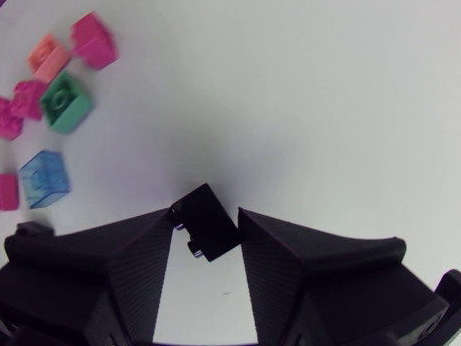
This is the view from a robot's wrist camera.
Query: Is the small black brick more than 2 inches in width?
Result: no
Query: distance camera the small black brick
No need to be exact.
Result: 4 inches
